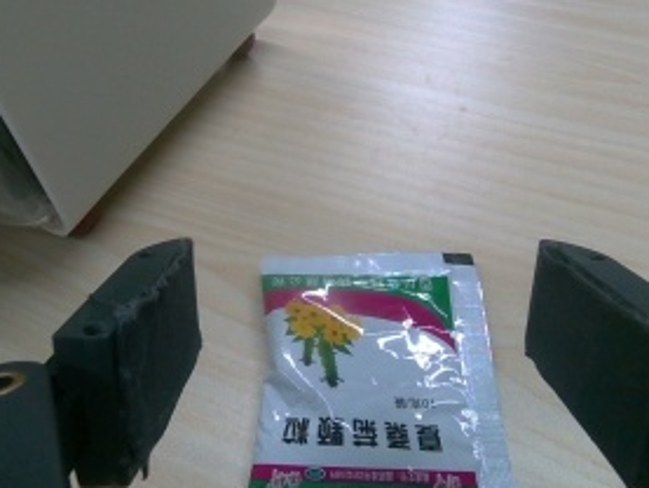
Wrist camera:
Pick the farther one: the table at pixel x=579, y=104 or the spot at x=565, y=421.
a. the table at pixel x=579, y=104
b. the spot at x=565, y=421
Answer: a
